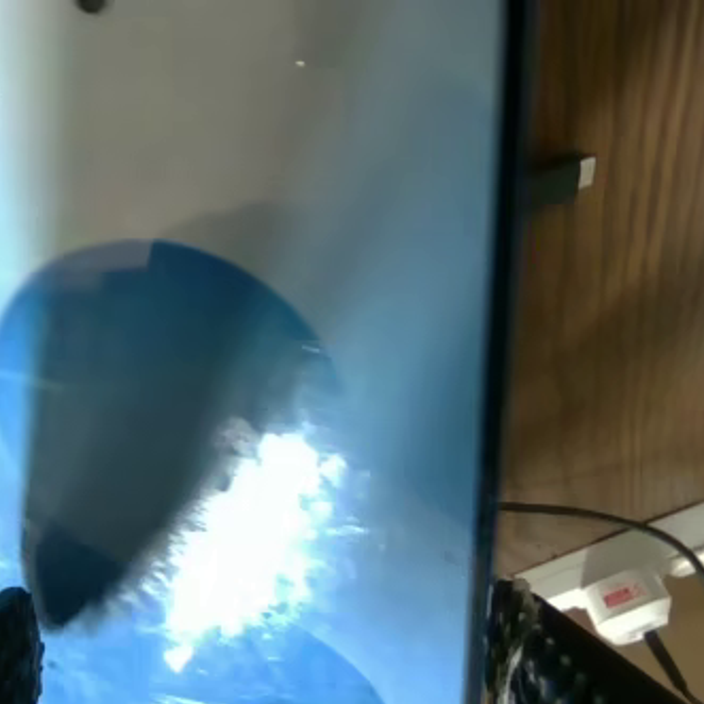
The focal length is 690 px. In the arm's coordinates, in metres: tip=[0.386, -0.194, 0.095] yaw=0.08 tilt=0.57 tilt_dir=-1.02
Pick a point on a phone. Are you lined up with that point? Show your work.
Phone: at (162, 194)
Going straight down, the gripper lands at: (266, 628)
Error right in the image ≈ -0.003 m
Error up in the image ≈ 0.056 m
Image right, in the arm's axes = (cos(yaw), sin(yaw)) = (cos(0.08), sin(0.08)) = (0.997, 0.080)
Image up, in the arm's axes = (-sin(yaw), cos(yaw)) = (-0.080, 0.997)
Move = error right · image right + error up · image up = -0.003 · (0.997, 0.080) + 0.056 · (-0.080, 0.997) = (-0.007, 0.056) m
Target = tip + move = (0.386, -0.194) + (-0.007, 0.056) = (0.379, -0.138) m
Distance to move = √((-0.007)² + 0.056²) = 0.056 m
Lined up (within 0.02 m)? 0.056 ≥ 0.02, so no
